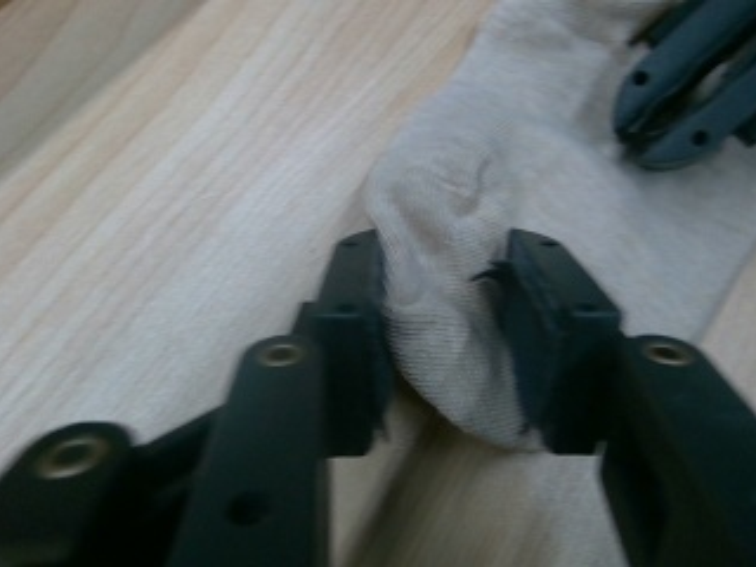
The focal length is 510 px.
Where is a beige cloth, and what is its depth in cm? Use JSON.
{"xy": [502, 159], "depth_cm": 10.6}
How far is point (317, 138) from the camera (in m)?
0.129
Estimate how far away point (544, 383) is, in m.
0.074
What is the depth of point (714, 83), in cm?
12.1
